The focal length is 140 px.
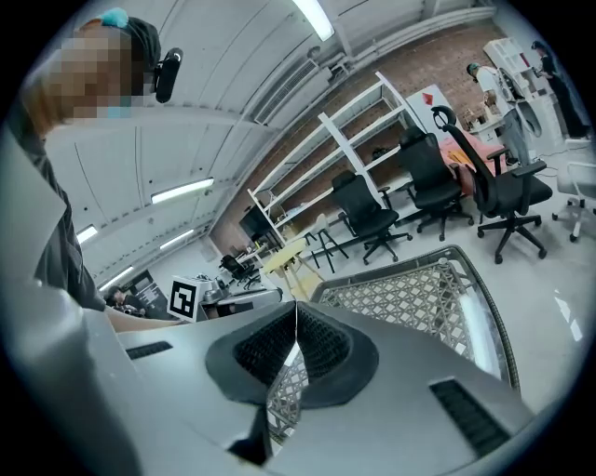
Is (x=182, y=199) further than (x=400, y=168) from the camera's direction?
Yes

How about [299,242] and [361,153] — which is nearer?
[299,242]

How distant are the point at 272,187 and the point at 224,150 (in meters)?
1.298

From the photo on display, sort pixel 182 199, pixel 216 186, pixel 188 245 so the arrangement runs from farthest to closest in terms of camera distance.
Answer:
1. pixel 188 245
2. pixel 216 186
3. pixel 182 199

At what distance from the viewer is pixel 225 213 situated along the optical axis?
465.8 centimetres

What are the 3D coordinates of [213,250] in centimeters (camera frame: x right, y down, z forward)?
(-371.1, 55.2, 560.4)

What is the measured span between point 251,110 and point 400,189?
2758 millimetres

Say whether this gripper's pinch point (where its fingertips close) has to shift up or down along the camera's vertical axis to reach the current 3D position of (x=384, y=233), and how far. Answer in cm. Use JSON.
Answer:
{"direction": "up", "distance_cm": 10.5}

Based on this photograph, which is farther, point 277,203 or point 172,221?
point 172,221

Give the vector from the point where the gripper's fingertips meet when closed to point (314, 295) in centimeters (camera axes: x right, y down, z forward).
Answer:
(7.6, 21.0, 51.4)

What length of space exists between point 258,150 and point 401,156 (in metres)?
3.016

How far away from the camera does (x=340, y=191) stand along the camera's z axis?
1.755 meters

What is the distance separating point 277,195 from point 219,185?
1.640 meters

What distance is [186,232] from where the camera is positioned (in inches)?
152.82

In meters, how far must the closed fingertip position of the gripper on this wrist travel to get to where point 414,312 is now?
0.391

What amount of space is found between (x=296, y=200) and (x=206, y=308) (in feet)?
9.846

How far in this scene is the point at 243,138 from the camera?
2325 millimetres

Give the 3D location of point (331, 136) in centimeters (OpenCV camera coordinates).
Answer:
(54.9, -175.6, 210.3)

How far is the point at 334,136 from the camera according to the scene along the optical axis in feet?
5.357

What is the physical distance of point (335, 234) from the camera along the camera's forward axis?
2.654 metres

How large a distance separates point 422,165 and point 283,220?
2326 millimetres

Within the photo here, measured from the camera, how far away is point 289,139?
248.9cm

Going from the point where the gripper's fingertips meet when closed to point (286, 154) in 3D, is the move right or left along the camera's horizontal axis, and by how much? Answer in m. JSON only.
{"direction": "left", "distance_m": 0.257}

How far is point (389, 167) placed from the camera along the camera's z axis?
1929mm

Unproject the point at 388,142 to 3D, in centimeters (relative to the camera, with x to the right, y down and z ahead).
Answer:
(139.9, -149.0, 174.7)

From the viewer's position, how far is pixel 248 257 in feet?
13.344

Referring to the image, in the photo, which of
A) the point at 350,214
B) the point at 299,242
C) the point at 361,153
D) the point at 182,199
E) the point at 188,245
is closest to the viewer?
the point at 299,242
